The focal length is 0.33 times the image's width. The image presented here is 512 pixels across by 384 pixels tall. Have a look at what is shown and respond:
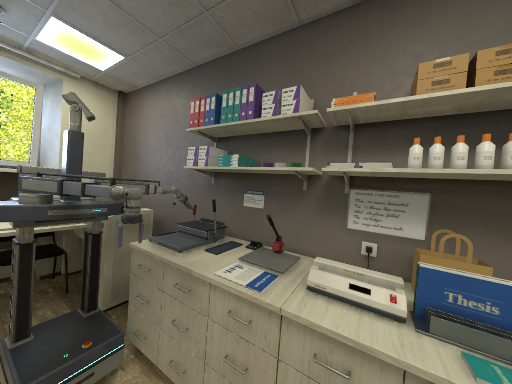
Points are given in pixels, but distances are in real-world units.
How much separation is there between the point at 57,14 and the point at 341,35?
2.312 m

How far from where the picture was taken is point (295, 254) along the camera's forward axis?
1.452 meters

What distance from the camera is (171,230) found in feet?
7.491

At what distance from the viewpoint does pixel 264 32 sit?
1593mm

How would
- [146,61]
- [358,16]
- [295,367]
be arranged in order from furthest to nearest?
[146,61] → [358,16] → [295,367]

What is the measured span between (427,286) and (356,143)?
879mm

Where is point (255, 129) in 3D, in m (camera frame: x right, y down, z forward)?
(-0.004, -0.516, 1.553)

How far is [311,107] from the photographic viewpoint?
1.424 meters

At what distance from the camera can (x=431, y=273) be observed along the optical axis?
2.428ft

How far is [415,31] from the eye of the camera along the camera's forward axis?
1124mm

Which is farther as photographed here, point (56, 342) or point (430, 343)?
point (56, 342)

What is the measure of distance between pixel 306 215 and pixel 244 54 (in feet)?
5.223

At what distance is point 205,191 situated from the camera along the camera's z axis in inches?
78.73

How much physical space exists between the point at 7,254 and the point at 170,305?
211.8cm

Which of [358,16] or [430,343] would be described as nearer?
[430,343]

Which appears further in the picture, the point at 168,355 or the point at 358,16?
the point at 358,16

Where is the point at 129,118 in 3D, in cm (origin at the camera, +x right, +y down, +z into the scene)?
(-192.7, -112.0, 286.4)

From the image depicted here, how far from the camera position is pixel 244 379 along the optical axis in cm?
89.3

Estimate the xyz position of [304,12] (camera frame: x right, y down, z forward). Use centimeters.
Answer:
(35.8, -132.6, 138.9)

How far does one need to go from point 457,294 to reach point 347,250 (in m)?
0.600

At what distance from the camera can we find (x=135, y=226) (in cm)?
203.9

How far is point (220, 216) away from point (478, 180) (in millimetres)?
1791

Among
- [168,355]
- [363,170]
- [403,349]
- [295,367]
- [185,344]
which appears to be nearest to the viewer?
[403,349]
